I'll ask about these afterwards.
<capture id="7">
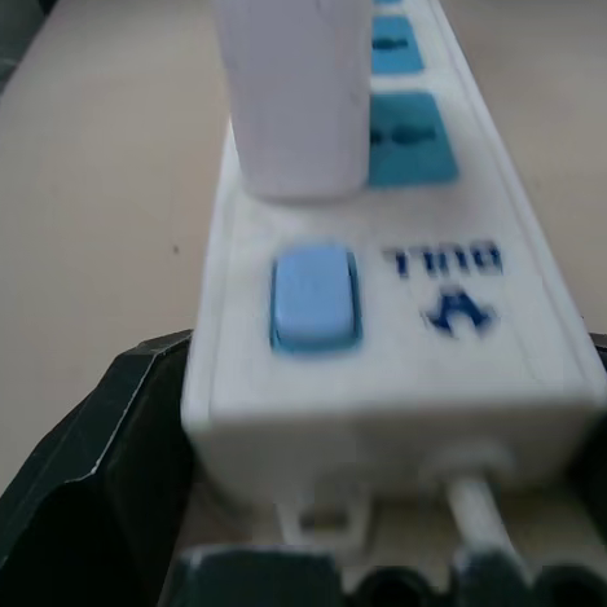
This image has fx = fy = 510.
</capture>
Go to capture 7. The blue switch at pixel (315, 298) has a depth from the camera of 7.4 cm.
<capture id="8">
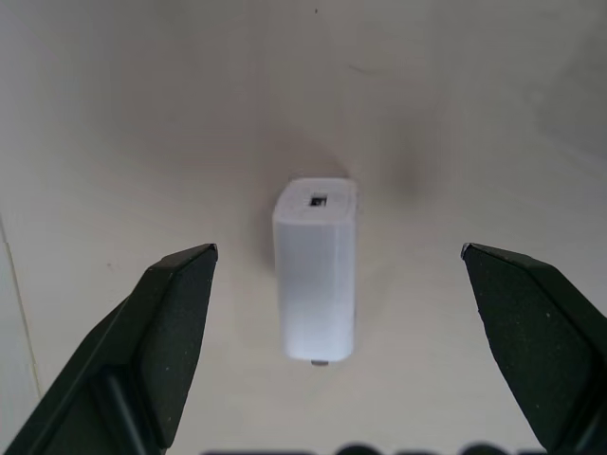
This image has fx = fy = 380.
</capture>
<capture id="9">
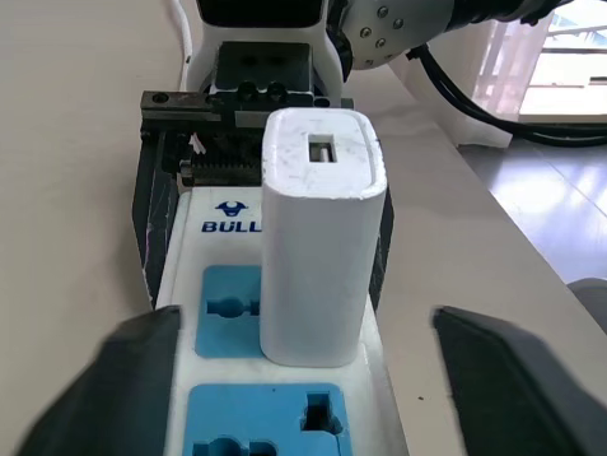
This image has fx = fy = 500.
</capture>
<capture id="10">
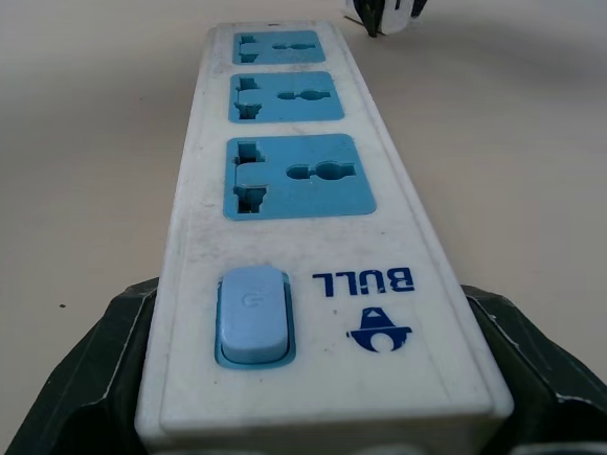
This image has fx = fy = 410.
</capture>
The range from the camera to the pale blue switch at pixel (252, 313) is 6.6 cm.
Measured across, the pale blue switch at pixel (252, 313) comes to 1.1 cm.
